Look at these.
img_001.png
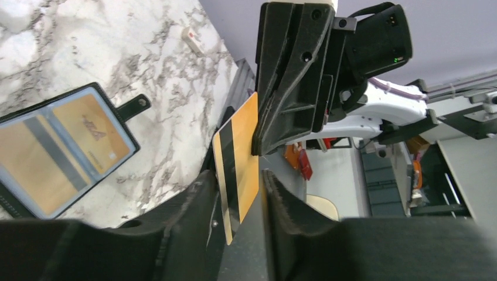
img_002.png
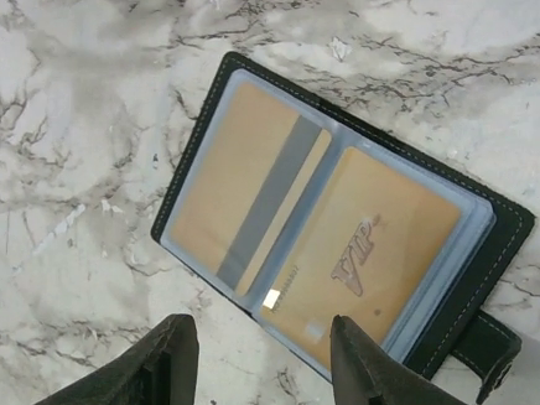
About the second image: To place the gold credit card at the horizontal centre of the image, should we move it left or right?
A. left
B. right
A. left
